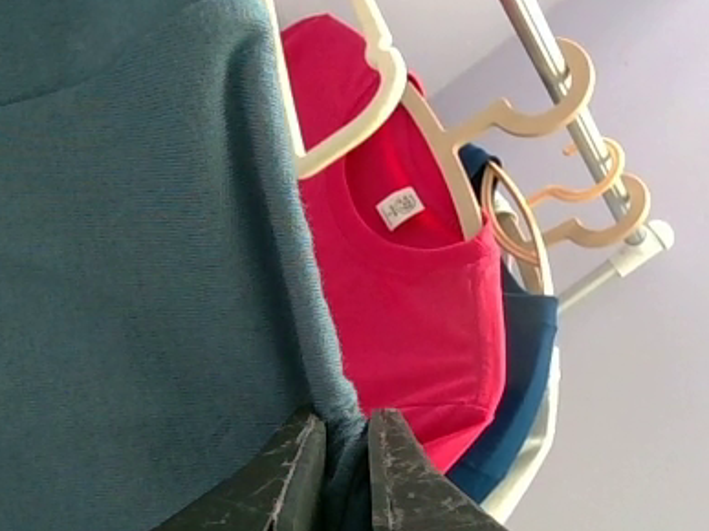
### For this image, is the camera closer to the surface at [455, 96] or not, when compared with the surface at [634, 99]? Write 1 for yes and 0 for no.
0

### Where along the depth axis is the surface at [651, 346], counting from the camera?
27.4 inches.

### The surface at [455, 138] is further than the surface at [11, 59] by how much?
15.3 inches.

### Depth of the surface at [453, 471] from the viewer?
19.2 inches.

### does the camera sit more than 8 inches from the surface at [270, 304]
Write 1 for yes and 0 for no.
0

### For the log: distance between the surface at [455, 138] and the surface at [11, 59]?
16.5 inches.

